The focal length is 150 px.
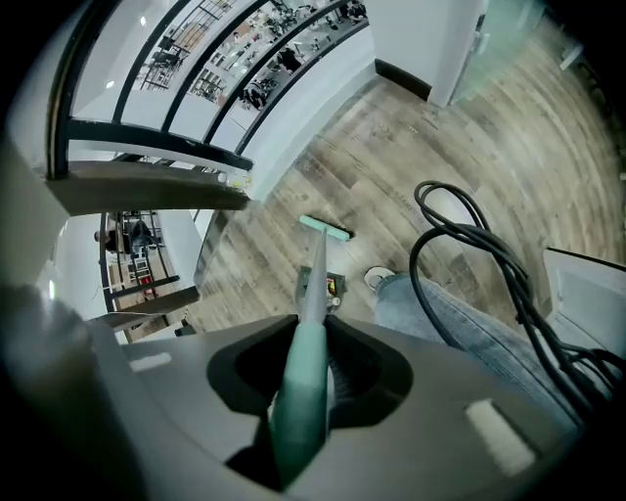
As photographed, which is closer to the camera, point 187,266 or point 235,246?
point 235,246

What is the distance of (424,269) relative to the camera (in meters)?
0.588

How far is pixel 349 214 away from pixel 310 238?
244 millimetres

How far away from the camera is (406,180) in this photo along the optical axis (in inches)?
22.46

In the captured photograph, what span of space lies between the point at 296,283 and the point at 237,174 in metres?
0.711

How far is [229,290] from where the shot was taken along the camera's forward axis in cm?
121.7

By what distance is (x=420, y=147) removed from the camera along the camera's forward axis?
1.689 feet

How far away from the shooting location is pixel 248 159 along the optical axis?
73.5 cm

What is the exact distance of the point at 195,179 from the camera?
1.898ft

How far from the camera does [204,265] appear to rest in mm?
1367

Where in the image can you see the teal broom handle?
[298, 377]

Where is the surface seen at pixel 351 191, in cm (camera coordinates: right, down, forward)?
(18.4, -26.6, 68.0)

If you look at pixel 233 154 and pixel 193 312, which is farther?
pixel 193 312

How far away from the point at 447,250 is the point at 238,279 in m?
1.384

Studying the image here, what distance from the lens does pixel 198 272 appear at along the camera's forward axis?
147.1 cm

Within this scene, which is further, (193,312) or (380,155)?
(193,312)

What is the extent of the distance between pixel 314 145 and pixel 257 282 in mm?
966

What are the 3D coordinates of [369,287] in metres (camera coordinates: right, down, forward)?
(0.282, 0.206, 0.710)
